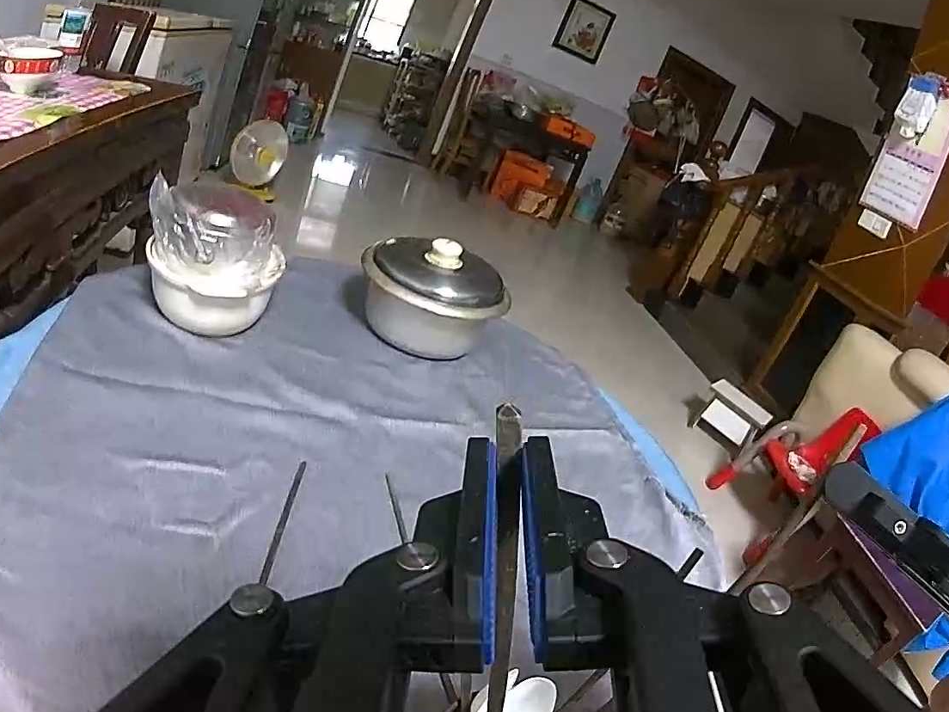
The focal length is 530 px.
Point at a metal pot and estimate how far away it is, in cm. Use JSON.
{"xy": [431, 295], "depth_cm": 67.5}
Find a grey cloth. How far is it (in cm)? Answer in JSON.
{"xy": [125, 488], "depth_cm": 34.4}
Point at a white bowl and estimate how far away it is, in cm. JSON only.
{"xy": [192, 310], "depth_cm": 53.1}
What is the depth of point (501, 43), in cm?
431.7
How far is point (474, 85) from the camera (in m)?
4.370
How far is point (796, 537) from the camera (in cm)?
155.2
